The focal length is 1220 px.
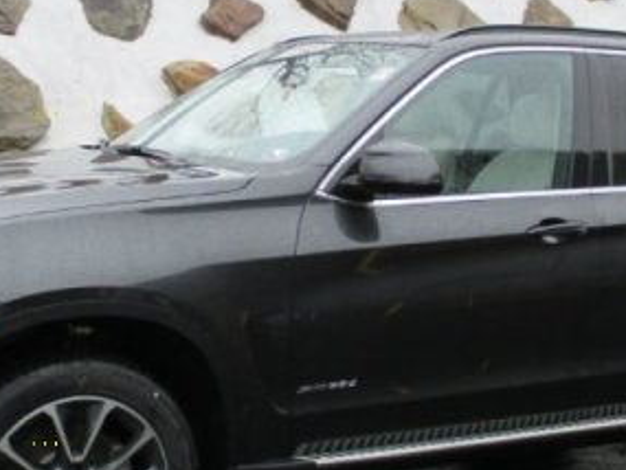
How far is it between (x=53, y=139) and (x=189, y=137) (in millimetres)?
4964

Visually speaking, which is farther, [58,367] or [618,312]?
[618,312]

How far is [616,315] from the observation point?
4196 millimetres

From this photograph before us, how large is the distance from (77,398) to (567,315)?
1.67m

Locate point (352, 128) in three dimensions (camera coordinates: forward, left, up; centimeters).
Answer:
(387, -13, 34)

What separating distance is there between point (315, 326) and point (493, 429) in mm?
774

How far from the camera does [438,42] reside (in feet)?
13.9

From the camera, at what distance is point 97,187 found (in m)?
3.58

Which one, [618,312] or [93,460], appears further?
[618,312]

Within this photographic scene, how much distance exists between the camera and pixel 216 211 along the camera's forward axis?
3.57 m

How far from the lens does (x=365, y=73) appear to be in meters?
4.19

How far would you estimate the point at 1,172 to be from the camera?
12.8ft

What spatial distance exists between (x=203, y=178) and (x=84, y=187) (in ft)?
1.19

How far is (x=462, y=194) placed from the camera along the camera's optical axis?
13.1ft

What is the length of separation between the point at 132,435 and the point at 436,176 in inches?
46.2

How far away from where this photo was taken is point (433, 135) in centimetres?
405

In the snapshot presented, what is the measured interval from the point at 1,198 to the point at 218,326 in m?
0.72

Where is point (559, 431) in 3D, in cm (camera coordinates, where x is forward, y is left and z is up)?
(413, -83, -66)

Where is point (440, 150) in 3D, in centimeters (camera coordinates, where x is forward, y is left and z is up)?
(405, -42, 28)

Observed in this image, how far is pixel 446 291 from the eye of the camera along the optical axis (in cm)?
384
